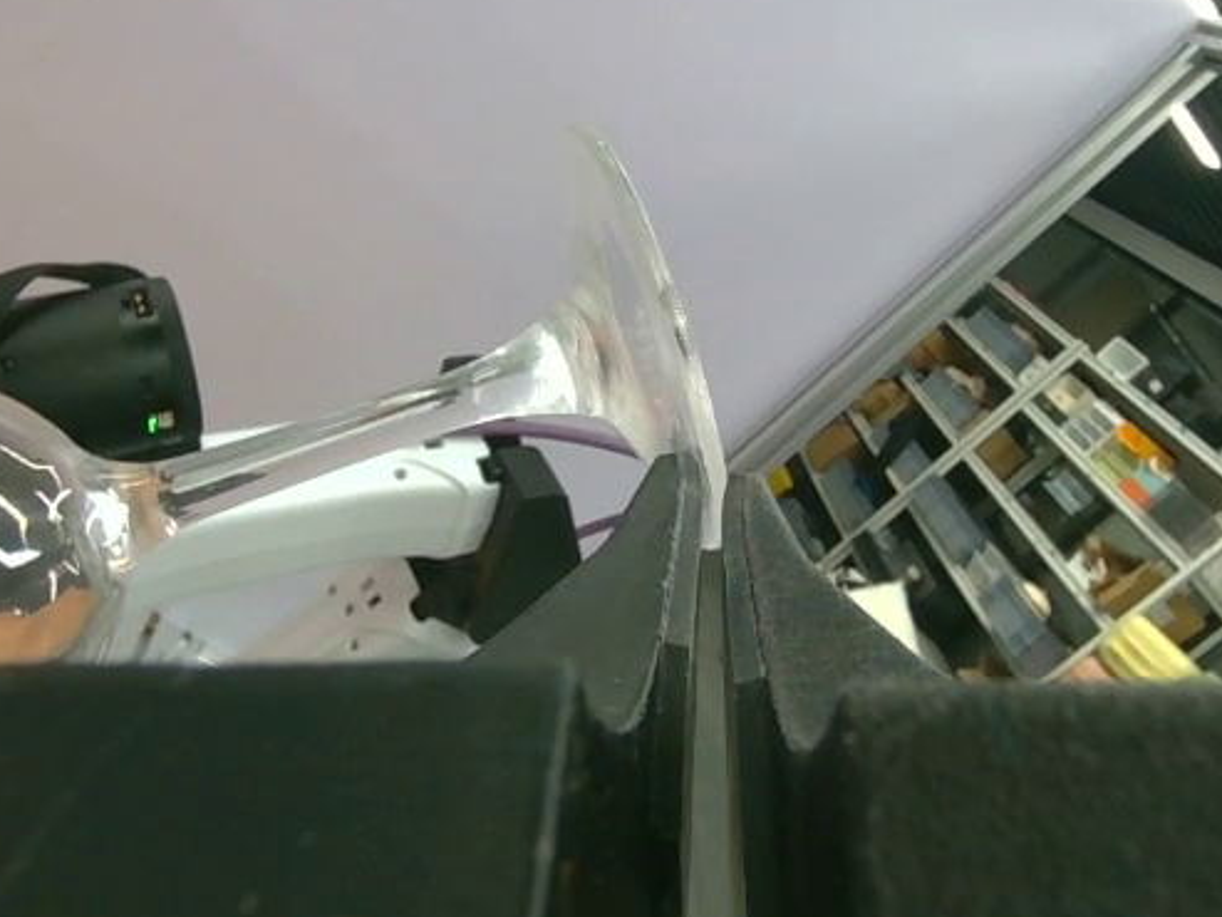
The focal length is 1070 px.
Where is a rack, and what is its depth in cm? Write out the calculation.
Pixel: (1032, 425)
Edge pixels: (971, 619), (1150, 400)
Size in pixels = sqrt((1150 - 971)**2 + (619 - 400)**2) = 283 px
Physical size ~ 116.0 cm
Distance = focal length * physical size / size in pixels = 1070 * 116.0 / 283 = 438.6 cm
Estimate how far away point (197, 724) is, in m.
0.033
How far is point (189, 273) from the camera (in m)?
0.748
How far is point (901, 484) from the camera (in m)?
4.942
